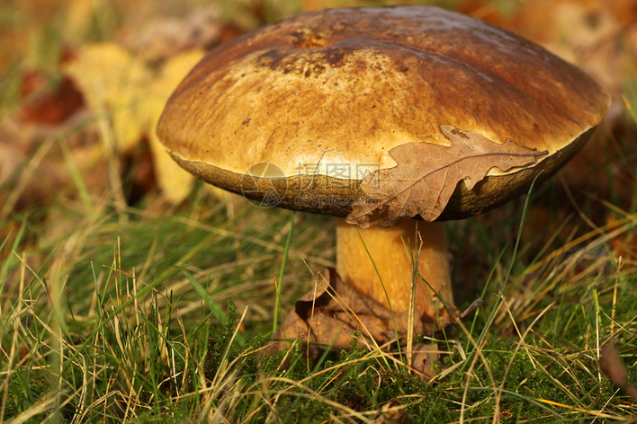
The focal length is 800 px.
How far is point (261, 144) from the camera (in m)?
0.20
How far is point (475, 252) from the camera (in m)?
0.31
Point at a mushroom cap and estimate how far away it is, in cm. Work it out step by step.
Position in the image: (373, 103)
Edges: (161, 118), (604, 92)
Size in the image = sqrt((604 - 161)^2 + (118 - 92)^2) = 444 px
Real size ≈ 11.9 cm
Depth = focal length * real size / size in the image = 800 * 11.9 / 444 = 21.4 cm
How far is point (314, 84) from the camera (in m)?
0.21
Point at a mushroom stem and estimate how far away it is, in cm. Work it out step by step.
Position in the image: (395, 265)
Edges: (336, 243), (450, 281)
Size in the image = sqrt((450 - 336)^2 + (281 - 243)^2) = 120 px
Real size ≈ 3.9 cm
Depth = focal length * real size / size in the image = 800 * 3.9 / 120 = 26.0 cm
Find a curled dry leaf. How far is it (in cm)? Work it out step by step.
Position in the image: (433, 175)
Edges: (346, 218), (546, 152)
Size in the image = sqrt((546 - 346)^2 + (218 - 152)^2) = 211 px
Real size ≈ 5.3 cm
Depth = focal length * real size / size in the image = 800 * 5.3 / 211 = 20.1 cm
